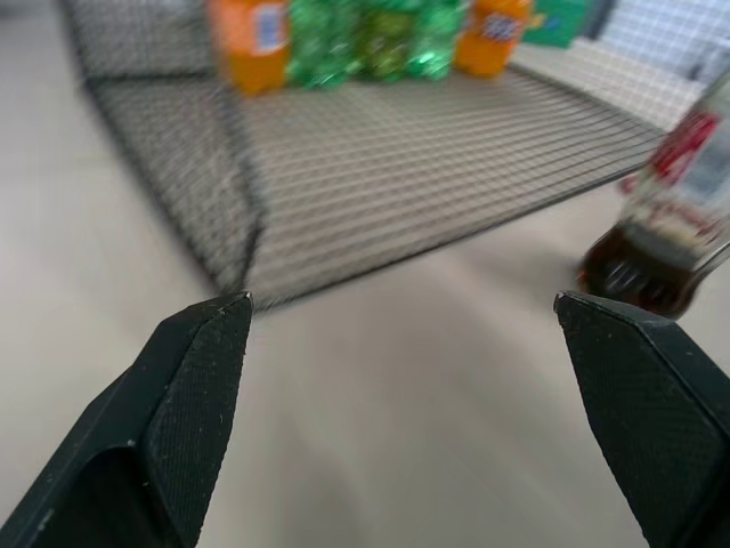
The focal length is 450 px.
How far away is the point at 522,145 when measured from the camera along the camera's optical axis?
1.228 feet

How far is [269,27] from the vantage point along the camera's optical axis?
1.068 ft

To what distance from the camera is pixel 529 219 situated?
0.286 metres

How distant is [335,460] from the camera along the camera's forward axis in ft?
0.481

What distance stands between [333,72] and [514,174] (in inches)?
6.76

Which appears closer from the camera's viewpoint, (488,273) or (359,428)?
(359,428)

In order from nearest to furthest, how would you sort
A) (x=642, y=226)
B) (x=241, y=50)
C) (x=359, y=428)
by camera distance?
(x=359, y=428) → (x=642, y=226) → (x=241, y=50)

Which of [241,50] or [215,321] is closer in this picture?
[215,321]

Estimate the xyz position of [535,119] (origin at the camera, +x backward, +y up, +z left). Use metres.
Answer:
(-0.432, 0.151, -0.164)

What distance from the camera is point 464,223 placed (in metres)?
0.267

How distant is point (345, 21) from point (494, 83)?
0.217 m

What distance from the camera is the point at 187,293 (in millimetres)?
187

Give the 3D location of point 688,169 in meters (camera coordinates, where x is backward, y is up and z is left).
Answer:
(-0.192, 0.046, -0.139)

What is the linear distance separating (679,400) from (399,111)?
35.3 centimetres

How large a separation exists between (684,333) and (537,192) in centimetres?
26.1

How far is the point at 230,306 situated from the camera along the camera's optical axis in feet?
0.285

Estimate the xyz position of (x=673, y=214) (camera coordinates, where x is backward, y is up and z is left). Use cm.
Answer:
(-20.2, 2.8, -13.9)

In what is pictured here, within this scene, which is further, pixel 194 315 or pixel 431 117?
pixel 431 117

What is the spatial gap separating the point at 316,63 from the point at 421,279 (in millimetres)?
233

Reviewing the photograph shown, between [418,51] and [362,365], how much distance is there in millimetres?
351

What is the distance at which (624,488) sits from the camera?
0.075 metres

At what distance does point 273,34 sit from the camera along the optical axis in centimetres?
33.0

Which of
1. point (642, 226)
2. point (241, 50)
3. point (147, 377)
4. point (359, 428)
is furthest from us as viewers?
point (241, 50)
